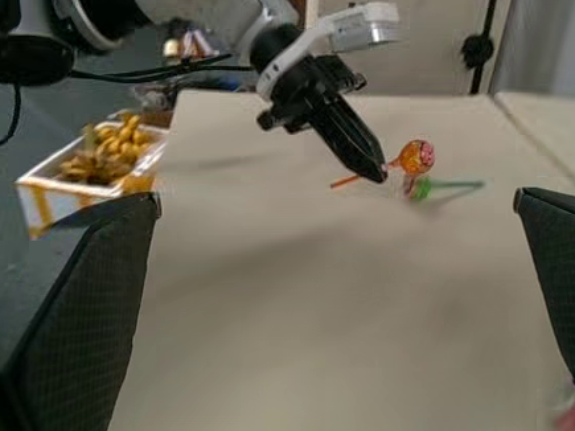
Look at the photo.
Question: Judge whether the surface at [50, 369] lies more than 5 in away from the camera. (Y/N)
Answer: N

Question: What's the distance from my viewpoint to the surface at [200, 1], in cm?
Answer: 38

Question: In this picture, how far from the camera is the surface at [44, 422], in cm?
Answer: 6

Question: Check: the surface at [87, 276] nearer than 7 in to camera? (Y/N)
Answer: Y

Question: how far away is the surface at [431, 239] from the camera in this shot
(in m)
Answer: 0.43

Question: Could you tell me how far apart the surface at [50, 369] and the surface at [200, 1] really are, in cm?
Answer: 37

